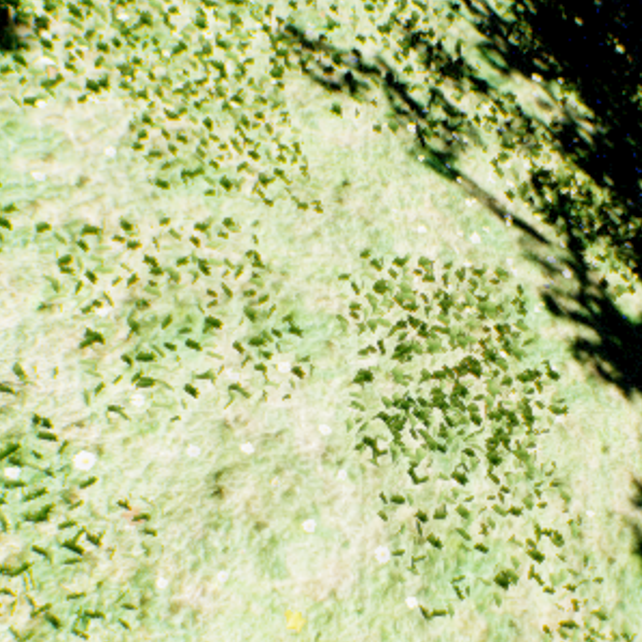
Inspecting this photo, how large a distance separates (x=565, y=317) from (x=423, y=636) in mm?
3342

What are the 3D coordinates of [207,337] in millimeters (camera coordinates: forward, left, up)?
(4469, 679, -127)

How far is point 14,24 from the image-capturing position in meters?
5.67

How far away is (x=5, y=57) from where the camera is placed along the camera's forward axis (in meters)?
5.41

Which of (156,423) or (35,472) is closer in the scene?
(35,472)

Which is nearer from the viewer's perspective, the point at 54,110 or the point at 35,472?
the point at 35,472

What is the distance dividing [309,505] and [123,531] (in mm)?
1010

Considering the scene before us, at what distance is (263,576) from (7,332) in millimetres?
1921

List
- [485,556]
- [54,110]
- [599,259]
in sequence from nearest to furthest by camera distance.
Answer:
[485,556] → [54,110] → [599,259]

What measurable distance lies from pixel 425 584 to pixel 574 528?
1.29 meters

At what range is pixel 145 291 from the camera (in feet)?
14.9

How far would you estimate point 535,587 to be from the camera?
4085mm

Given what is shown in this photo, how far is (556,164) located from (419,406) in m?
4.16

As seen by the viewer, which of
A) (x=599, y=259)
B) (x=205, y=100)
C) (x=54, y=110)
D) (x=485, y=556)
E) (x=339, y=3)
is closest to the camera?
(x=485, y=556)

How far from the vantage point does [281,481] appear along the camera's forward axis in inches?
157

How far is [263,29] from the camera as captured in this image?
6913 mm

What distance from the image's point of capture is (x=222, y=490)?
12.6 feet

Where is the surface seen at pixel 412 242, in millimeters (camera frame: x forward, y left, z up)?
(5814, -790, 627)

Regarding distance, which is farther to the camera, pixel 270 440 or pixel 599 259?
pixel 599 259

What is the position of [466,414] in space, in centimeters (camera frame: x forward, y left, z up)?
(482, -106, -68)

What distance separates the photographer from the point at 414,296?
5295 millimetres

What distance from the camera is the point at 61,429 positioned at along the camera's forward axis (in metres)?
3.76

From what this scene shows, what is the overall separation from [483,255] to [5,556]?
14.3ft
